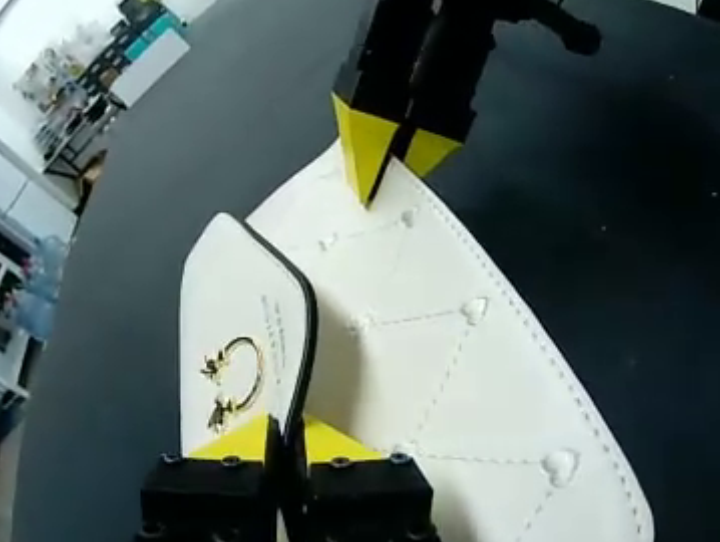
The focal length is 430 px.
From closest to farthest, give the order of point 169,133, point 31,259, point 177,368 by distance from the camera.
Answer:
point 177,368 < point 169,133 < point 31,259

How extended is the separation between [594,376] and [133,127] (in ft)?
3.658

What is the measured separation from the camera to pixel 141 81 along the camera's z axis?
1.248 meters

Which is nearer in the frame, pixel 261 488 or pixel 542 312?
pixel 261 488

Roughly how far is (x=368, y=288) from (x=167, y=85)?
3.768 ft

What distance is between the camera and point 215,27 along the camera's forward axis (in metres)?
1.218

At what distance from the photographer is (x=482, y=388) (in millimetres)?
103

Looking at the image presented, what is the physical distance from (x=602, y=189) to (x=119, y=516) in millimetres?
320

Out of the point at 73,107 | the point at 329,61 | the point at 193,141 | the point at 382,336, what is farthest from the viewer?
the point at 73,107

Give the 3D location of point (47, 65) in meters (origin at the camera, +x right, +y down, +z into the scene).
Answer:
(-3.815, -2.671, 3.814)

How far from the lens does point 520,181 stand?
0.639 feet

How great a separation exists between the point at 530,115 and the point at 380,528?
21.7cm

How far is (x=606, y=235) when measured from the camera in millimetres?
154

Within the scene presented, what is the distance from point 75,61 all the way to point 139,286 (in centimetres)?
550.7

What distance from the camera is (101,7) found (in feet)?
12.135

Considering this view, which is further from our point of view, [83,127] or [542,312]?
[83,127]

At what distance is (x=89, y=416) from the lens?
28.6cm

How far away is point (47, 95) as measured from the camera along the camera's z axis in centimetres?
402.1

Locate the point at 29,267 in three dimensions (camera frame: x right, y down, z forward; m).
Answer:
(-2.712, -0.026, 2.739)

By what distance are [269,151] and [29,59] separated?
19.073 feet

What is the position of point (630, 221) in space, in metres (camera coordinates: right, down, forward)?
(0.114, -0.020, 0.151)

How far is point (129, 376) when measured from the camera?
283 millimetres

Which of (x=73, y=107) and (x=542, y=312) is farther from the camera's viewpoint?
(x=73, y=107)
